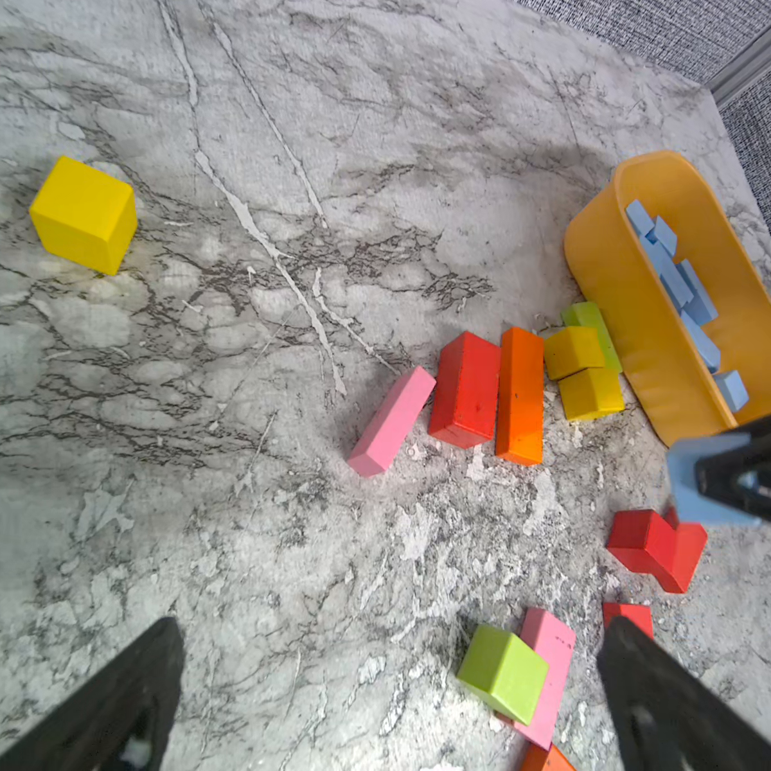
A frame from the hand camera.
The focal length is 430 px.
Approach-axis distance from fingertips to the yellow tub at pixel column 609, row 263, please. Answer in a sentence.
Depth-wise, along the approach, the yellow tub lies in front of the fingers by 27.3 centimeters.
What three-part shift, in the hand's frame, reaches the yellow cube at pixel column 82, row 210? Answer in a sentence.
Reaching the yellow cube at pixel column 82, row 210 means the fingers travel 12.7 centimeters left, 7.0 centimeters up and 13.2 centimeters forward.
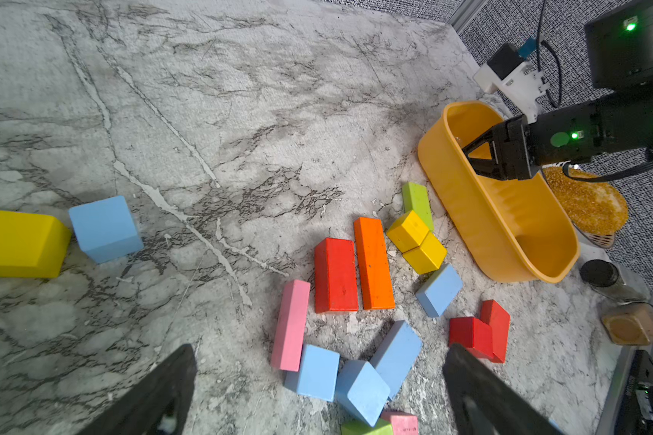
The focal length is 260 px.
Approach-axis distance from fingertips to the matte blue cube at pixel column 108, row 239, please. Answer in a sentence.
Depth-wise, along the approach, the matte blue cube at pixel column 108, row 239 lies in front of the fingers by 7.3 centimeters.
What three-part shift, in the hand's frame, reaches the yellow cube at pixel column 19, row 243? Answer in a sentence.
Reaching the yellow cube at pixel column 19, row 243 means the fingers travel 16.5 centimeters left, 0.8 centimeters up and 5.7 centimeters forward.
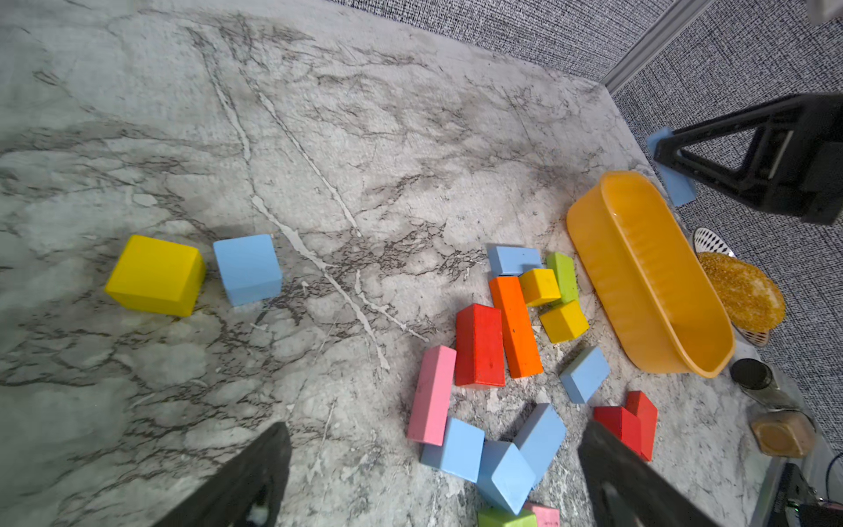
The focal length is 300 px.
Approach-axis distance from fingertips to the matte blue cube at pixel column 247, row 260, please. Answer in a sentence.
Depth-wise, along the approach, the matte blue cube at pixel column 247, row 260 lies in front of the fingers by 9.1 centimeters.
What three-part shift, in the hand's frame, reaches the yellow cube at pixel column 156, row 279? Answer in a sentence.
Reaching the yellow cube at pixel column 156, row 279 means the fingers travel 13.8 centimeters left, 1.6 centimeters up and 6.8 centimeters forward.
